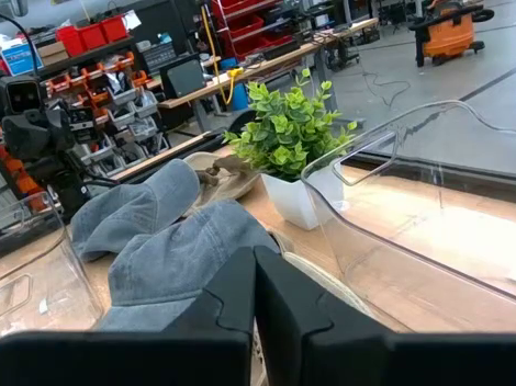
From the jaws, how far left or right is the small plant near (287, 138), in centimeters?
right 6.0 centimeters
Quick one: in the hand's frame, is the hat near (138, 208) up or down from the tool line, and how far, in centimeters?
down 12.8 centimeters
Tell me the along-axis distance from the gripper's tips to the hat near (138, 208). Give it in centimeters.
35.9 centimeters
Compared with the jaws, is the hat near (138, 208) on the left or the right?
left
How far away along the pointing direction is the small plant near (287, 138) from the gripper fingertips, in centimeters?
25.0 centimeters
